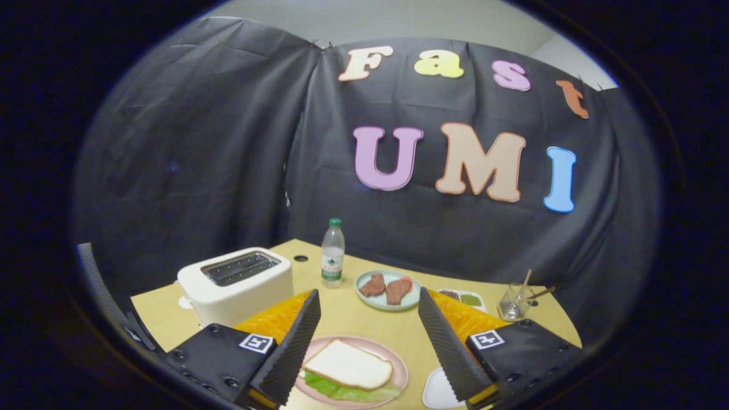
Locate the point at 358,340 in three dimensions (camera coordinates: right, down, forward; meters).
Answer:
(-0.014, 0.288, 0.293)

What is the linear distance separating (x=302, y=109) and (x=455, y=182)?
0.87 metres

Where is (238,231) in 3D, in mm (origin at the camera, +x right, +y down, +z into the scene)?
(-594, 134, 806)

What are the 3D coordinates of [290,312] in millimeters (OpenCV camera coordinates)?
(-45, 73, 99)

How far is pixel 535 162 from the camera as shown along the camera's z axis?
1.988 ft

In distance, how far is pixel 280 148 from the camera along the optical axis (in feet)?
2.89

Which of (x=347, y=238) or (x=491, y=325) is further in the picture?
(x=347, y=238)

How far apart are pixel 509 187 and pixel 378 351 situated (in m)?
0.80

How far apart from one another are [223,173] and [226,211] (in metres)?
0.18

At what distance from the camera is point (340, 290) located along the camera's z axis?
528 mm

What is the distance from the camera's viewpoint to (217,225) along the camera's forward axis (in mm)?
682

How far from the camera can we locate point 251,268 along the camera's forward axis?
310mm

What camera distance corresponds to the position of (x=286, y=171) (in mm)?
967

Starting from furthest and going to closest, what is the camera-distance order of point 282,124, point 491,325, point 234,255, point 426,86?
1. point 282,124
2. point 426,86
3. point 234,255
4. point 491,325

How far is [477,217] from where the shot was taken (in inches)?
28.64

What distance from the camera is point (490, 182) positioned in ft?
2.29

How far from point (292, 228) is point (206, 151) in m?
0.61

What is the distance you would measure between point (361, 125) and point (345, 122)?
0.09m

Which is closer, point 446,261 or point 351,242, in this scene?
point 446,261

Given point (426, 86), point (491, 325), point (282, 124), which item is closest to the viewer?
point (491, 325)

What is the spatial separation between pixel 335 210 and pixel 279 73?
35.23 inches

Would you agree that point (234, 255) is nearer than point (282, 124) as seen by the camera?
Yes

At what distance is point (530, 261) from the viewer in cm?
61.3
